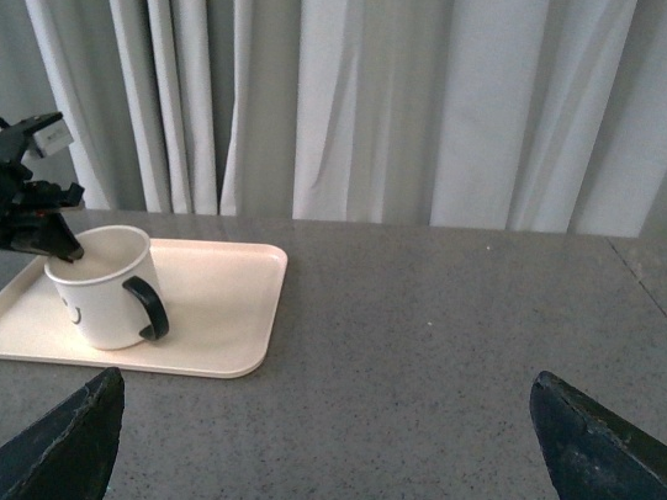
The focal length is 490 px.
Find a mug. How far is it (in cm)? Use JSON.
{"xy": [107, 287], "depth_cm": 41.3}
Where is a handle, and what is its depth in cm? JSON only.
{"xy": [137, 286], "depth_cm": 41.8}
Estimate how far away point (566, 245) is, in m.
0.632
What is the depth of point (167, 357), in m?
0.460
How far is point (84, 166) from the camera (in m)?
0.717
